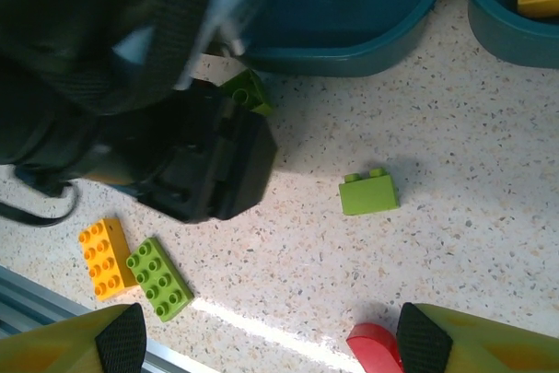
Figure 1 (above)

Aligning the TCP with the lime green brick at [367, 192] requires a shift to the right.
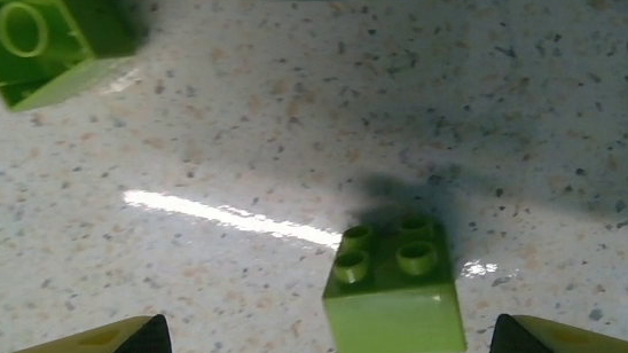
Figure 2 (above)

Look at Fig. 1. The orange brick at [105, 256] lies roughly 10 in from the fingertips.
